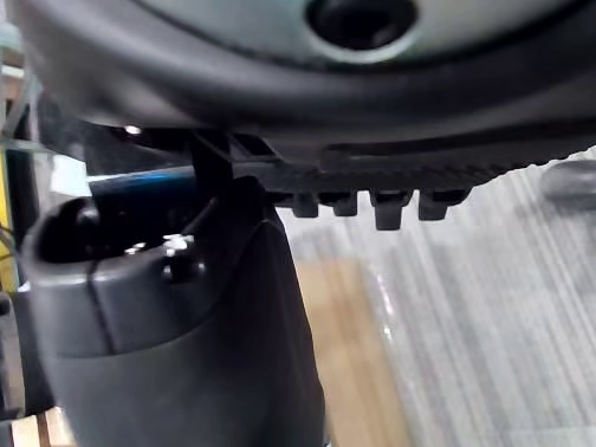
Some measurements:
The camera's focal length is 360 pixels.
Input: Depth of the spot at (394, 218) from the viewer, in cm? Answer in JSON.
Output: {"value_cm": 11.4}
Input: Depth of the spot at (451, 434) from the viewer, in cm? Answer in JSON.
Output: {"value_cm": 65.0}
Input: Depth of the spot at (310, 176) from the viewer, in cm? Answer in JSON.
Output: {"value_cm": 8.4}
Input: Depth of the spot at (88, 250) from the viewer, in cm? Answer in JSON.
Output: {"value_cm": 6.6}
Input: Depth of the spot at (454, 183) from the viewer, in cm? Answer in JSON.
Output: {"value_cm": 8.3}
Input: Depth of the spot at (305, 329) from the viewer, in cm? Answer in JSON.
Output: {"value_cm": 8.1}
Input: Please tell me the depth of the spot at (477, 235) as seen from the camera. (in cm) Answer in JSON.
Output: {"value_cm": 60.6}
